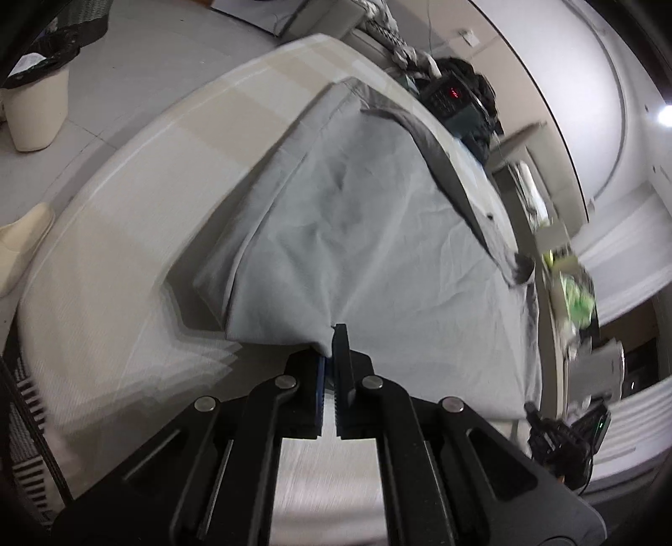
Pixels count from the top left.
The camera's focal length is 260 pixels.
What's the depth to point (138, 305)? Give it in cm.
9.6 cm
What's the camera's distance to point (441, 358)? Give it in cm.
19.5 cm
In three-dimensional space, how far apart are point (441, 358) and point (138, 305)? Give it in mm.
218 mm
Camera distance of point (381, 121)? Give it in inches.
10.2 in
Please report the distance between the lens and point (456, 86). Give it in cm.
83.5 cm
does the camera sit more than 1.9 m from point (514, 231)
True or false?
false
